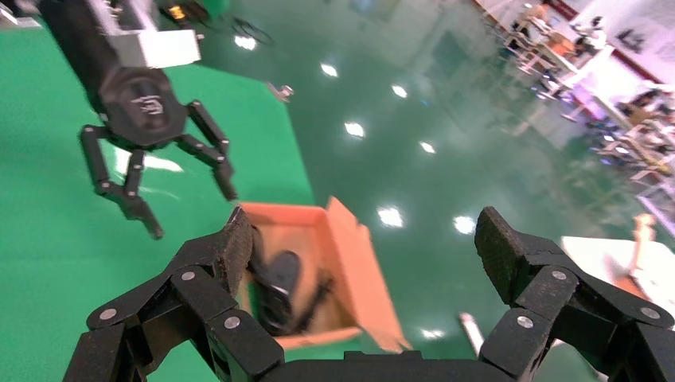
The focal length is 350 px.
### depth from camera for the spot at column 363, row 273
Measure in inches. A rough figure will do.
28 inches

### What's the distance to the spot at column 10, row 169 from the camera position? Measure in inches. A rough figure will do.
20 inches

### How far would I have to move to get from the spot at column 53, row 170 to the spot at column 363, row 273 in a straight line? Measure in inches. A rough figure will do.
22 inches

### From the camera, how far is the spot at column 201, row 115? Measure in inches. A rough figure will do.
16 inches

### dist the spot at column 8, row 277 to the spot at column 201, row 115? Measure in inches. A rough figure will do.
13 inches

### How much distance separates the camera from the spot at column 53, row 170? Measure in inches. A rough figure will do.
21 inches

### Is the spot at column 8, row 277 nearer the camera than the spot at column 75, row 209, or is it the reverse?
the spot at column 8, row 277

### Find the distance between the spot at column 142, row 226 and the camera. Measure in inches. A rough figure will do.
22 inches

